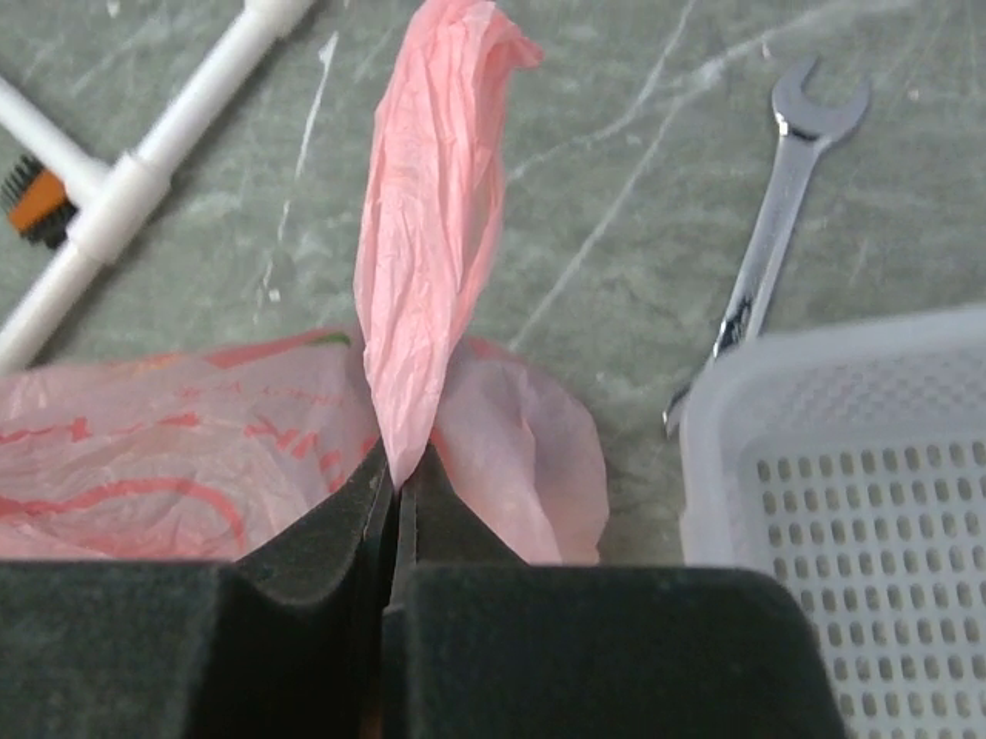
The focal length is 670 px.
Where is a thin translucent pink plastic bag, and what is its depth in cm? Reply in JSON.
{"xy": [435, 193], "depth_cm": 12.5}
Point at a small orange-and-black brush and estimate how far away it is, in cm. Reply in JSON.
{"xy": [36, 200], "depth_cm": 45.4}
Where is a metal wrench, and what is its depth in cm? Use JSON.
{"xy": [815, 127], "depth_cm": 34.8}
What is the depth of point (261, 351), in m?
0.406
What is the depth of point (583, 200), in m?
0.378
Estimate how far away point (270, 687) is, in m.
0.043
